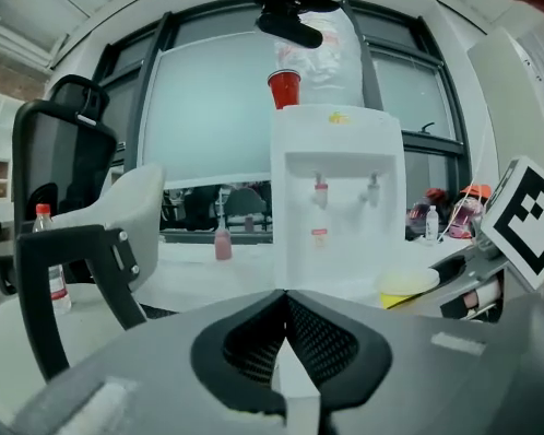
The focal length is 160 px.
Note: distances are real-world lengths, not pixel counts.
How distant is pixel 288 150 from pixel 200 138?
37.31 inches

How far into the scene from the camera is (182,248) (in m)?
0.909

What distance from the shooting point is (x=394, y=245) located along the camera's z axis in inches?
12.39

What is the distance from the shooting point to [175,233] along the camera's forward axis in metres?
1.076

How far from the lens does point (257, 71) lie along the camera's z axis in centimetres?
89.9

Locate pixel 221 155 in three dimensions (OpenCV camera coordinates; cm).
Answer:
(-32.9, -39.5, 99.9)

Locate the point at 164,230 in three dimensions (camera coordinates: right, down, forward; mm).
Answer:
(-802, 98, 1116)

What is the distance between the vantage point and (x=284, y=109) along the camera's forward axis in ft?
0.955

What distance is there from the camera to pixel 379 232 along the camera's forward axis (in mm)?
335

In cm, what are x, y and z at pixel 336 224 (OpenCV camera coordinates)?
(14.1, 1.6, 34.2)

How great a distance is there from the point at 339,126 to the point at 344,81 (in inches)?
7.84

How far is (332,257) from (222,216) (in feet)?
2.868

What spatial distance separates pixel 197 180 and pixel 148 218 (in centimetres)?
87.3

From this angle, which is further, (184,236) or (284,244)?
(184,236)

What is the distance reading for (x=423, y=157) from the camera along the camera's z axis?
1.166 meters

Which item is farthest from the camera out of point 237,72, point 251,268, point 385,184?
point 237,72

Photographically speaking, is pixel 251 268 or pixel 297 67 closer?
pixel 297 67

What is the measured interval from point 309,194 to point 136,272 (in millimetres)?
336

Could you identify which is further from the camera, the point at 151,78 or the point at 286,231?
the point at 151,78

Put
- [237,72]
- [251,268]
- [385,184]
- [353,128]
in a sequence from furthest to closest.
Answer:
1. [237,72]
2. [251,268]
3. [385,184]
4. [353,128]

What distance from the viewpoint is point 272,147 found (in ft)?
0.996

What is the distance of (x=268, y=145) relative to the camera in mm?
971

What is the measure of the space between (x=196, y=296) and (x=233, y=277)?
10.16 inches
